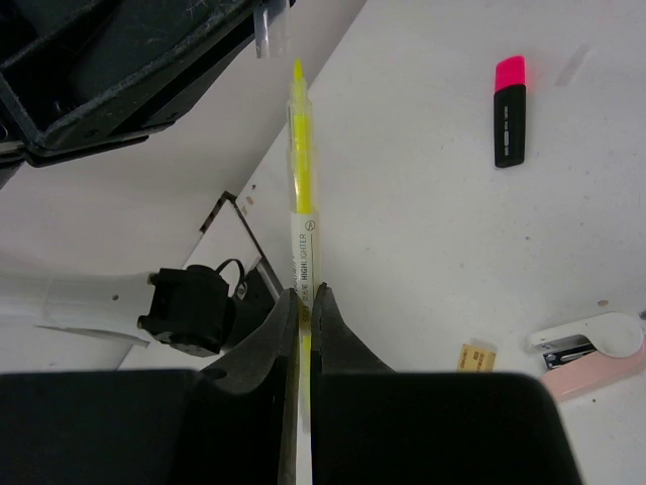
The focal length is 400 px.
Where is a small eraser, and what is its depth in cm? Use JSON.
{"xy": [477, 358], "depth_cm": 29.1}
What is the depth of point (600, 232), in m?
0.271
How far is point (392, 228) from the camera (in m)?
0.411
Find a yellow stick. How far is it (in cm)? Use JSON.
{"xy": [301, 161], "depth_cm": 12.7}
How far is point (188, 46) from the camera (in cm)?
10.5
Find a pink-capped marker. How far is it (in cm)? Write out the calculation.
Position in the image: (510, 111)
Edge pixels: (494, 111), (525, 111)
Span in the image = 525 - 494 = 31 px
Real span ≈ 2.6 cm
Distance = focal length · real span / span in the image = 400 · 2.6 / 31 = 33.5 cm
